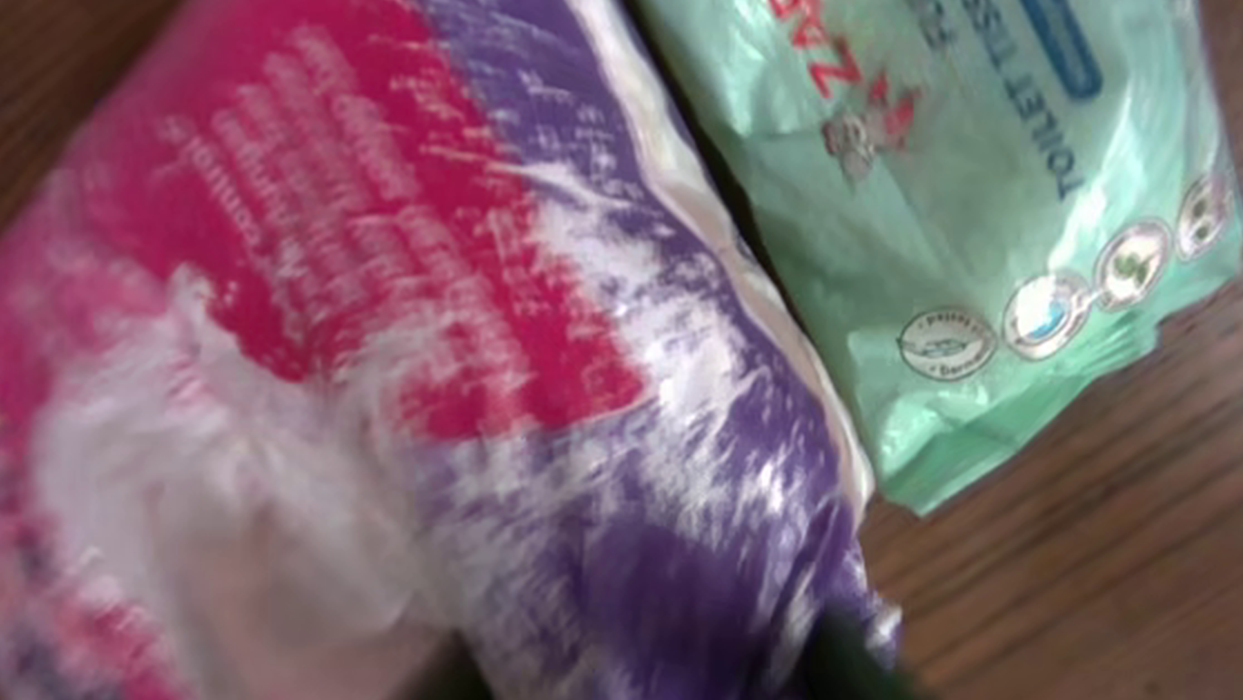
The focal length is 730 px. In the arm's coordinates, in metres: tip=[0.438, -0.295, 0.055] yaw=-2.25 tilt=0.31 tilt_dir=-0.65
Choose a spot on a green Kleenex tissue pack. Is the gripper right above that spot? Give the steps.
Green Kleenex tissue pack: at (954, 103)
Where the gripper would land: (664, 476)
Gap right in the picture ≈ 0.043 m
Gap up in the picture ≈ 0.069 m
Picture right, in the arm's axes = (cos(yaw), sin(yaw)) = (cos(-2.25), sin(-2.25)) = (-0.628, -0.778)
Picture up, in the arm's axes = (-sin(yaw), cos(yaw)) = (0.778, -0.628)
Move = gap right × picture right + gap up × picture up = 0.043 × (-0.628, -0.778) + 0.069 × (0.778, -0.628) = (0.027, -0.077) m
New position = tip + move = (0.438, -0.295) + (0.027, -0.077) = (0.465, -0.372) m
Distance to move = √(0.027² + (-0.077)²) = 0.082 m
Lined up (within 0.02 m)? 0.082 ≥ 0.02, so no
